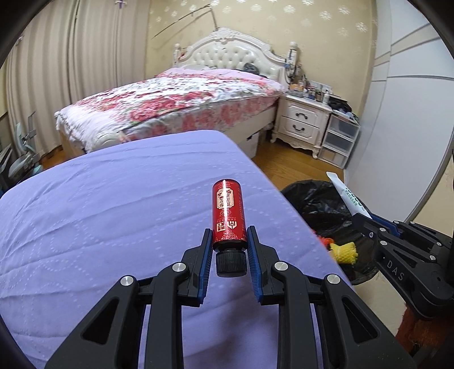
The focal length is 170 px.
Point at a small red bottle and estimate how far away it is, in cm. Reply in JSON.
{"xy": [228, 213], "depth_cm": 11.7}
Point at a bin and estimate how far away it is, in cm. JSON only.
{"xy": [315, 199], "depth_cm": 39.5}
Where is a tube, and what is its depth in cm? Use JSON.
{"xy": [348, 196], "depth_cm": 16.9}
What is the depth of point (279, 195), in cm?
23.9
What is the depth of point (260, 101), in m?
1.192
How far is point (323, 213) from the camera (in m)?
0.381
